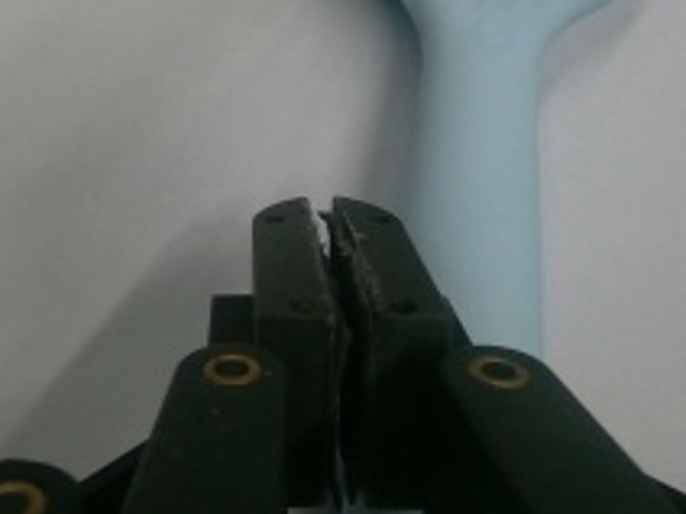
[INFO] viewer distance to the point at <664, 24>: 152 mm
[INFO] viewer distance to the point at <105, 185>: 123 mm
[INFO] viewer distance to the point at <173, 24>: 133 mm
